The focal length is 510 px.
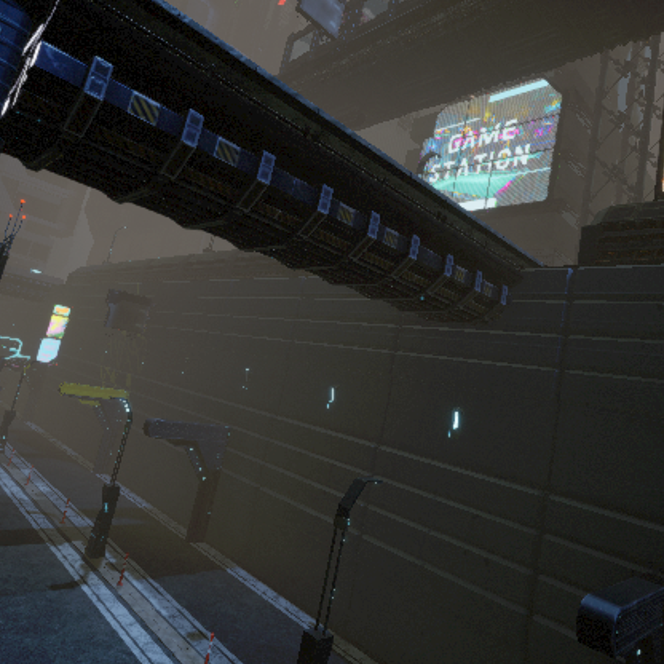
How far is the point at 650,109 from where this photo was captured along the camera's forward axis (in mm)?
23422

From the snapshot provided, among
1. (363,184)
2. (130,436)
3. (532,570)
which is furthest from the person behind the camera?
(130,436)

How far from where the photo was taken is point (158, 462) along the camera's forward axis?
2862 cm

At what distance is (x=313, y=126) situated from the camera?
932cm

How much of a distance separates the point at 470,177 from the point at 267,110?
24092 millimetres

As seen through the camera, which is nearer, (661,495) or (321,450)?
(661,495)

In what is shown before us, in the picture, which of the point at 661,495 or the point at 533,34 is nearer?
the point at 661,495

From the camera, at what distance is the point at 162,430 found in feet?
71.6

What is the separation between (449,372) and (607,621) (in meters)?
8.39

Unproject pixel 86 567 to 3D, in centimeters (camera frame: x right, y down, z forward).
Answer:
(-824, 799, 1913)

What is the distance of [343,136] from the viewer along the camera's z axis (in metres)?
9.39

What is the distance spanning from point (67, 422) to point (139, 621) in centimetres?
2824

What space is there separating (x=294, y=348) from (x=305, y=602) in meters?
9.27

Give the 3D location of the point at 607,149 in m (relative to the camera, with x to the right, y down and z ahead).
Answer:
(17.21, -11.45, 29.51)

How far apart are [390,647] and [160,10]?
1640 centimetres

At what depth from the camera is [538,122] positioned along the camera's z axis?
27.1m

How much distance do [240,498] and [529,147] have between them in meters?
23.3

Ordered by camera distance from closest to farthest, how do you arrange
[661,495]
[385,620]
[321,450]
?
1. [661,495]
2. [385,620]
3. [321,450]

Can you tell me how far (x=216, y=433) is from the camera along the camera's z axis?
76.8 feet

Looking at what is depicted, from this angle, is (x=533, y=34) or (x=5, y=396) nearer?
(x=533, y=34)

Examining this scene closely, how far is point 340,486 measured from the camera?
17948 mm

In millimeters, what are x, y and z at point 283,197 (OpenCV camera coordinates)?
(-847, -2495, 9409)

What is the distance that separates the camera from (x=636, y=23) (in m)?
17.7
